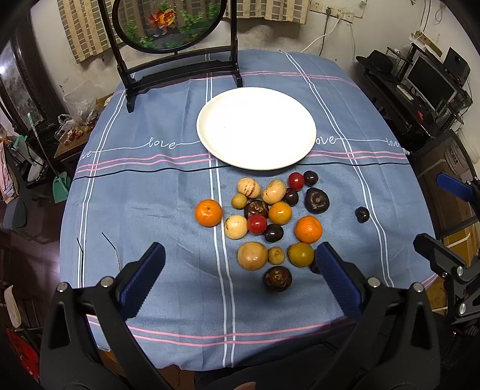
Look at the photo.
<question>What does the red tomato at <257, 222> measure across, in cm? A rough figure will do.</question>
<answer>3 centimeters.</answer>
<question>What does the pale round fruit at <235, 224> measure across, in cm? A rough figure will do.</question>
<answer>4 centimeters.</answer>
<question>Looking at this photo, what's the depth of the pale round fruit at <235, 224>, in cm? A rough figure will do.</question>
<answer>27 centimeters.</answer>
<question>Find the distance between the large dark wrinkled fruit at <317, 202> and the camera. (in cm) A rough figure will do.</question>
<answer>30 centimeters.</answer>
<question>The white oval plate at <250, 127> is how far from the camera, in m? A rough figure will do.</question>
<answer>0.40 meters.</answer>
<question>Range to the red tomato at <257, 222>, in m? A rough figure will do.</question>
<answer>0.27 meters.</answer>
